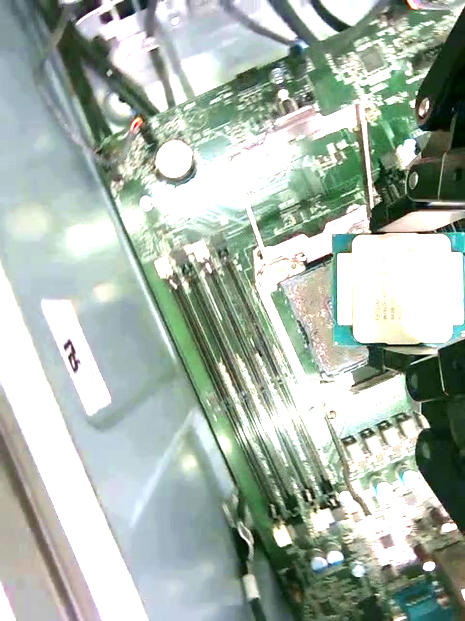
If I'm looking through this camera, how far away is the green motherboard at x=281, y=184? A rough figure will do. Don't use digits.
two hundred twelve millimetres
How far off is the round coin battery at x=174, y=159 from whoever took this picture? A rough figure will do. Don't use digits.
two hundred seven millimetres
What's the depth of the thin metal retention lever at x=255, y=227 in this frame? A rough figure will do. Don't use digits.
two hundred eleven millimetres
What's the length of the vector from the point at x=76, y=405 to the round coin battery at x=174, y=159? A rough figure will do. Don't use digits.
one hundred fifty-seven millimetres
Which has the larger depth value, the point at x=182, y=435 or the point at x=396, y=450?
the point at x=396, y=450
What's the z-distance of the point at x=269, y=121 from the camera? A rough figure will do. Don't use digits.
two hundred thirteen millimetres
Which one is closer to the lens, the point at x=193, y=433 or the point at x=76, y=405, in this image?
the point at x=76, y=405
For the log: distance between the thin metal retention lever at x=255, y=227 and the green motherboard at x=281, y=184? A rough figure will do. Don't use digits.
twenty-eight millimetres
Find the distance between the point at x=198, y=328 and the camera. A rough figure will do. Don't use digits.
two hundred eight millimetres
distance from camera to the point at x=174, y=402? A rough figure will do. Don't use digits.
one hundred sixty-eight millimetres
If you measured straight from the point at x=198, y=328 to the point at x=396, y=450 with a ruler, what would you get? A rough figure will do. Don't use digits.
one hundred twenty-six millimetres
